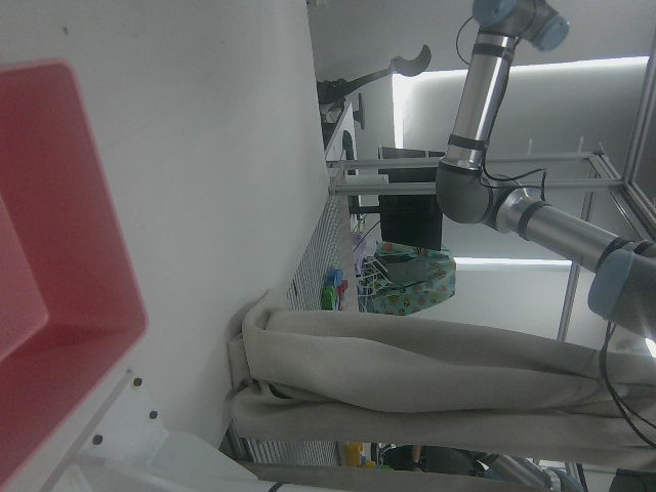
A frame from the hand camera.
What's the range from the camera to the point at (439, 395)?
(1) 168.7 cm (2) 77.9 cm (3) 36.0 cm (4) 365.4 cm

(2)

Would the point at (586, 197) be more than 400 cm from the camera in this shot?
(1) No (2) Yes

(1)

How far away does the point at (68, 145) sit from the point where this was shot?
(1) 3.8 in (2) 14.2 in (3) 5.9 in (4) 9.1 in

(2)

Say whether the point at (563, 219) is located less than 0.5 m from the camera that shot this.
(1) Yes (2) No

(2)

